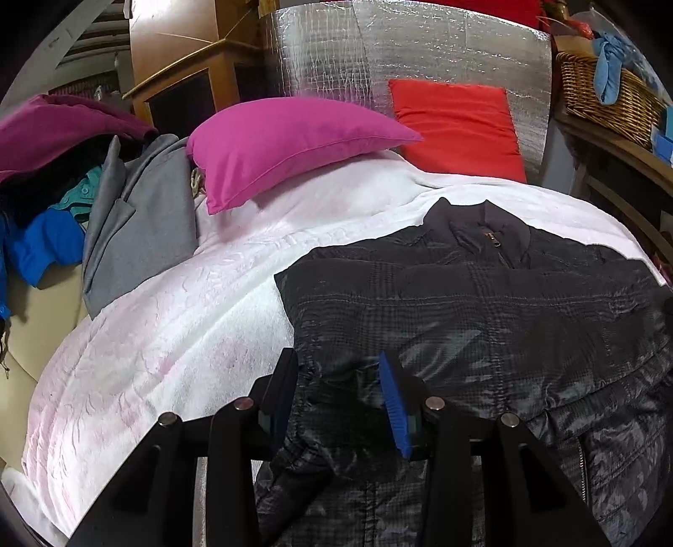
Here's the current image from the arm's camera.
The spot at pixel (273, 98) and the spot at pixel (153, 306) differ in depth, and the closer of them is the spot at pixel (153, 306).
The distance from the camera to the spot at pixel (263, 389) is 9 centimetres.
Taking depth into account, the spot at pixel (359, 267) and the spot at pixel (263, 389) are 16 centimetres apart.
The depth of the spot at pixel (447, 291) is 20 centimetres.
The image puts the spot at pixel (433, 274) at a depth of 22 centimetres.
